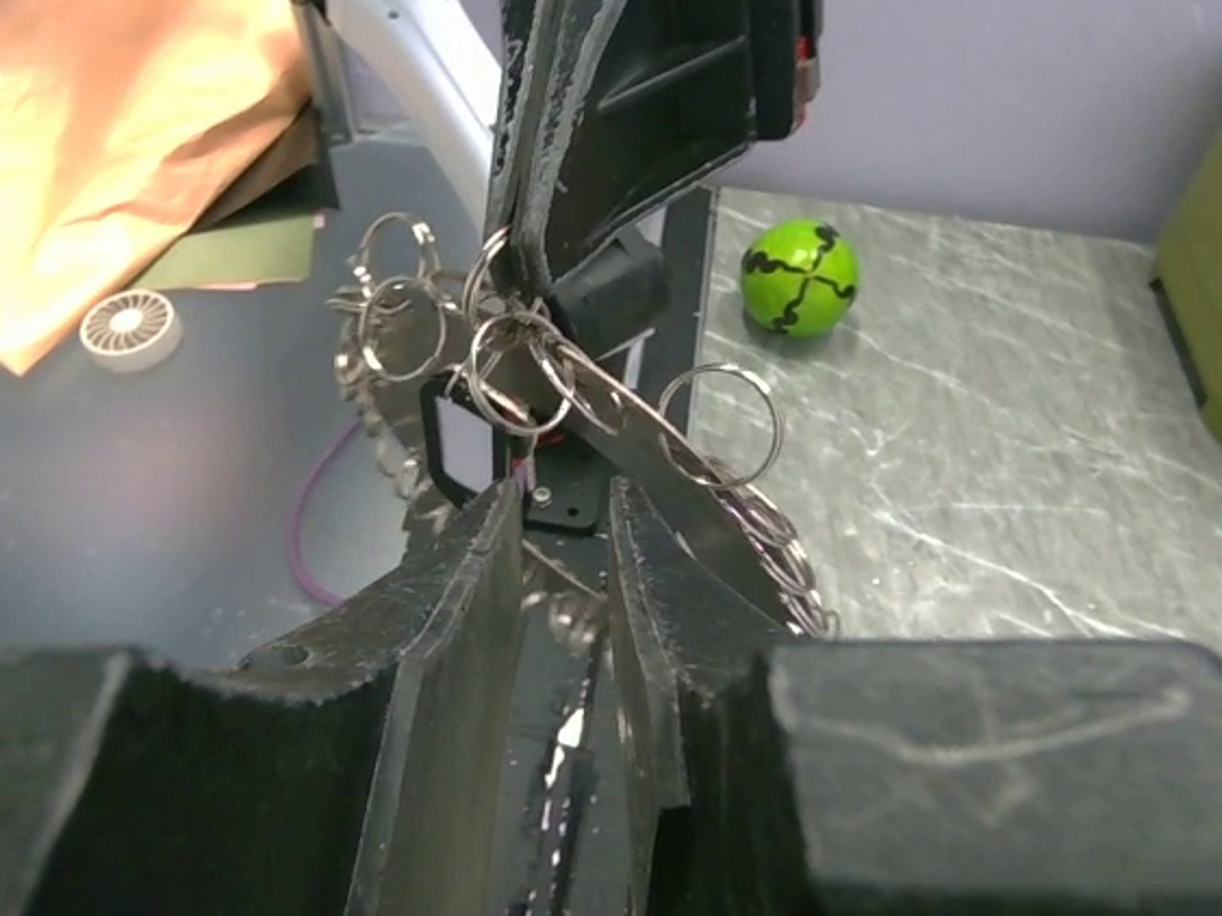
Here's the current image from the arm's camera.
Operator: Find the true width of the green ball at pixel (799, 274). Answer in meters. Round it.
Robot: roughly 0.08 meters
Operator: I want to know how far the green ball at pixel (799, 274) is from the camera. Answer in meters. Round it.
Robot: Roughly 0.56 meters.
